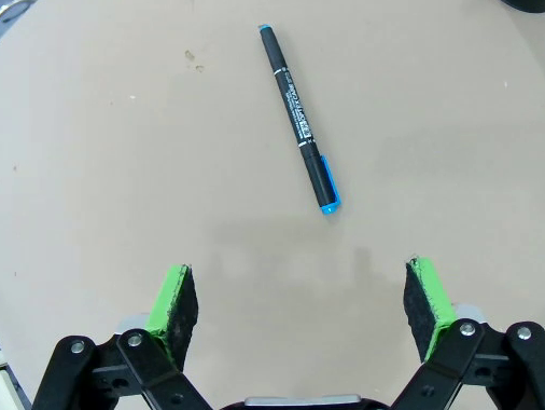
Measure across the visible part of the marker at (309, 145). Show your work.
Real size ≈ 13.3 cm
Edges: (268, 24), (333, 213)
Size in the image = sqrt((333 - 268)^2 + (213 - 24)^2) = 200 px
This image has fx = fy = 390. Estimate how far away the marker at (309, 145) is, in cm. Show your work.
Depth = focal length * real size / size in the image = 390 * 13.3 / 200 = 25.9 cm
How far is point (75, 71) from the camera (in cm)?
28.8
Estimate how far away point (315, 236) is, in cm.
24.6
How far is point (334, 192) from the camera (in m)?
0.24
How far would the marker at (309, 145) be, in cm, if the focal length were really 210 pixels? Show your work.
Depth = focal length * real size / size in the image = 210 * 13.3 / 200 = 14.0 cm
